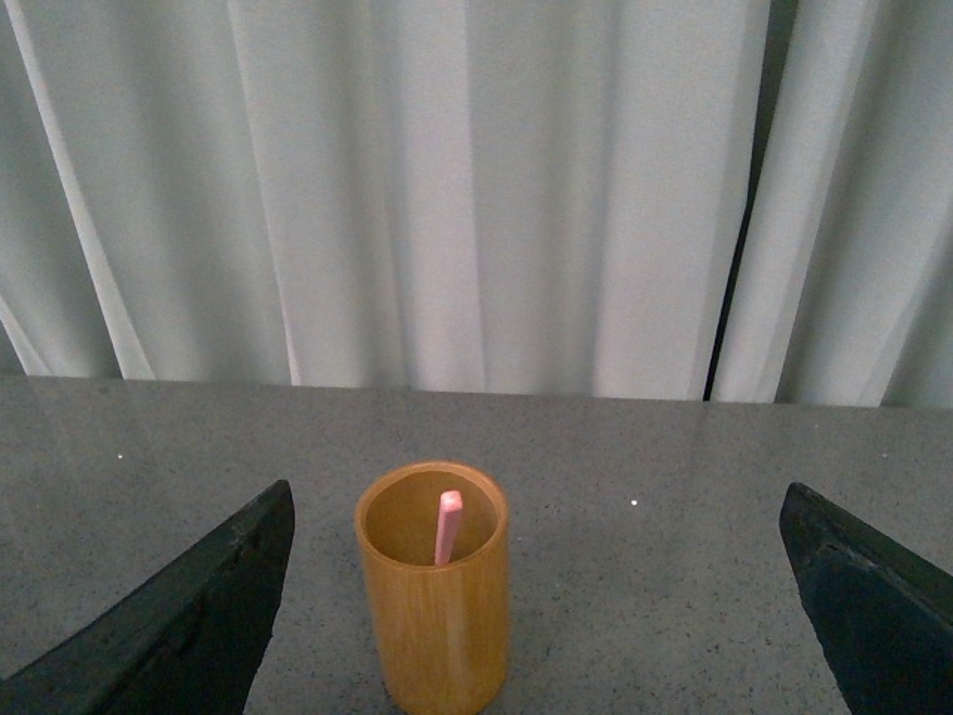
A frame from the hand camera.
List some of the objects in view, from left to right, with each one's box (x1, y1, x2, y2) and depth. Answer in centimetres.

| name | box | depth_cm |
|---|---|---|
| white curtain | [0, 0, 953, 405] | 52.3 |
| orange cup | [354, 462, 509, 715] | 30.0 |
| pink stick | [435, 490, 463, 566] | 21.1 |

